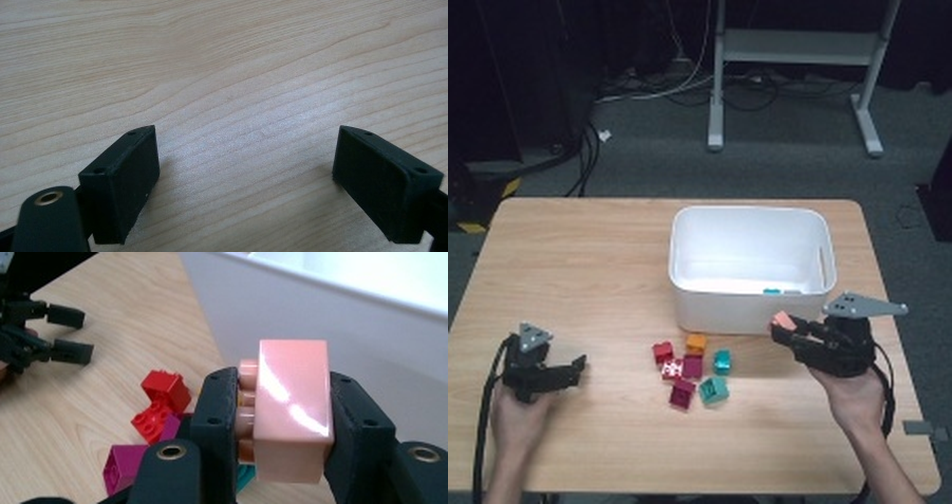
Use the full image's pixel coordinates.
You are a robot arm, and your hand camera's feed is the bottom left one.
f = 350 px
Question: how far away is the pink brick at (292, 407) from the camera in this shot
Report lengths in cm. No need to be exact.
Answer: 9 centimetres, roughly.

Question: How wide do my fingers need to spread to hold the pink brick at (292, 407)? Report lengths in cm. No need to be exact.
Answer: That'd be about 2 centimetres.

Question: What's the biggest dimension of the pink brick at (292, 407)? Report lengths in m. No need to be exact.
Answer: 0.04 metres end to end.

